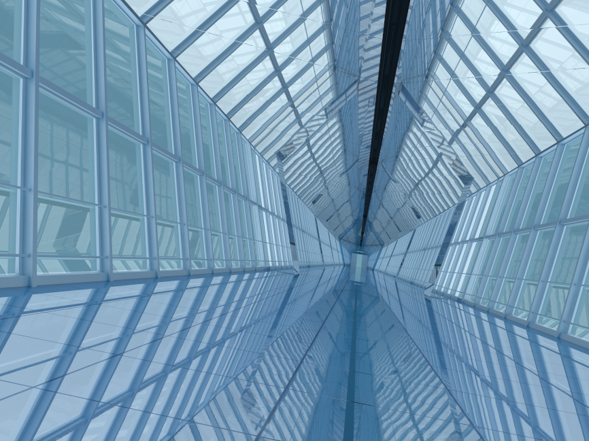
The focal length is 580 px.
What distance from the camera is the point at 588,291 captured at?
26.7 metres

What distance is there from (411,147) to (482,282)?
6.30 meters

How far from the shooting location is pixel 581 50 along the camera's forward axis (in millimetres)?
8164

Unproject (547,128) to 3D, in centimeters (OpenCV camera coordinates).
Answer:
(590, -212, 1363)

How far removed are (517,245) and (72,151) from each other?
24718mm

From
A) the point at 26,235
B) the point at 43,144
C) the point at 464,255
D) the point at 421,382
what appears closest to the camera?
the point at 421,382

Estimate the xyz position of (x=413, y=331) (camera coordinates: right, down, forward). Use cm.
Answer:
(153, 134, 824)

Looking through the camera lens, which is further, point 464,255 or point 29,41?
point 464,255

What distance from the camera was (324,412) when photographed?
3268 mm

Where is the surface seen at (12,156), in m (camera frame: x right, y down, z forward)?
(-17.87, -3.88, 36.38)

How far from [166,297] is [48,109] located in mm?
33109

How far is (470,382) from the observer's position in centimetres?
495

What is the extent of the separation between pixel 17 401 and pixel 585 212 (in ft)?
98.0

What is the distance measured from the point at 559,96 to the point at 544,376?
6511 millimetres

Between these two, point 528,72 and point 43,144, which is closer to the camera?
point 528,72

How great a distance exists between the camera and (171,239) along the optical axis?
89.8 feet

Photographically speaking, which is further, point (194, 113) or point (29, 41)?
point (194, 113)

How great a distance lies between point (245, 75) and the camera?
39.0 feet

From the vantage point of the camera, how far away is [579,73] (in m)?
9.28

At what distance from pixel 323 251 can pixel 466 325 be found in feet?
163

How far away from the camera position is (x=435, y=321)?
1066 centimetres

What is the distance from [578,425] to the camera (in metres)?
4.02

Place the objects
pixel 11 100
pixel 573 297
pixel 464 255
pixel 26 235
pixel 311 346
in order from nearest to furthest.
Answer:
pixel 311 346, pixel 26 235, pixel 573 297, pixel 464 255, pixel 11 100
